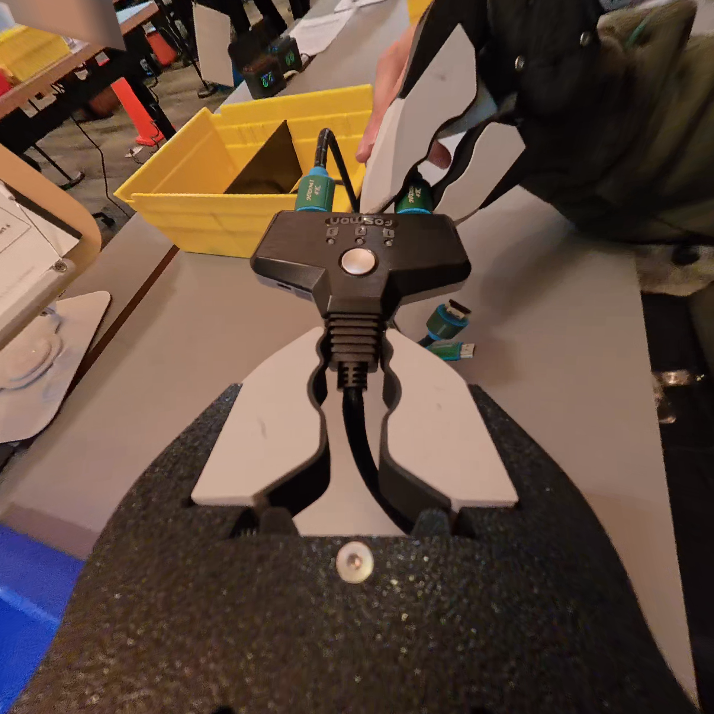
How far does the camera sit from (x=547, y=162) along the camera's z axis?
226 mm

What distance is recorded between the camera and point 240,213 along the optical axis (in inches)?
12.96

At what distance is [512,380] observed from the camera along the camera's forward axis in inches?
9.97

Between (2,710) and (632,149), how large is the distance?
615mm

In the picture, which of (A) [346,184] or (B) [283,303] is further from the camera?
(B) [283,303]

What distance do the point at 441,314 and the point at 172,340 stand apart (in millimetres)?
359

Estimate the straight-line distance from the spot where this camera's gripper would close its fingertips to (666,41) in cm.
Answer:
27.5

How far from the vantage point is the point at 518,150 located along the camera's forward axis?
167 mm

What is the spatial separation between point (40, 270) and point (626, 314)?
0.561 m

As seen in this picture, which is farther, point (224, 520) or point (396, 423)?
point (396, 423)

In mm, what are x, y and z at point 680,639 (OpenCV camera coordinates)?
(176, 153, 163)

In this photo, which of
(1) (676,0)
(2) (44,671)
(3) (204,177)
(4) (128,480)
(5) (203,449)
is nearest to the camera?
(2) (44,671)

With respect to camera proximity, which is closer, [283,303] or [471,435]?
[471,435]

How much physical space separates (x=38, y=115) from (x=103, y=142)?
256.1 cm

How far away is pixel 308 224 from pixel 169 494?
12.5 centimetres

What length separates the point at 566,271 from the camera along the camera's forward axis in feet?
0.957

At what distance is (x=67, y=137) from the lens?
11.220ft

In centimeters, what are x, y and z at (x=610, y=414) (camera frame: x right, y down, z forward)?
(19.0, 4.3, 22.4)

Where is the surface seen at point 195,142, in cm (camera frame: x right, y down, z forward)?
(-24.4, -32.5, 45.4)

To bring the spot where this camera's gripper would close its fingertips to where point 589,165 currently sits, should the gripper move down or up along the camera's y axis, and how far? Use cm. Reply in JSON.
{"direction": "up", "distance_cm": 13.4}

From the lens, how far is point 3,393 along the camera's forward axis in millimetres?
391

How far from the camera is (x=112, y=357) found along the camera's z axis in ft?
1.259

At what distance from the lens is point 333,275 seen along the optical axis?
0.131 meters

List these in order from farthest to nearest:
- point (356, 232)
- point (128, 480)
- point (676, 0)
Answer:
point (128, 480) → point (676, 0) → point (356, 232)

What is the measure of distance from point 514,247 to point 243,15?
3.740 m

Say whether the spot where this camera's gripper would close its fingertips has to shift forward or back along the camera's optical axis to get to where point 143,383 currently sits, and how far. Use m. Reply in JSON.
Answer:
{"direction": "forward", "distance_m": 0.207}

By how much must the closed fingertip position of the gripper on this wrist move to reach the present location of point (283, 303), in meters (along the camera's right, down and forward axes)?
(-0.088, -0.054, 0.218)
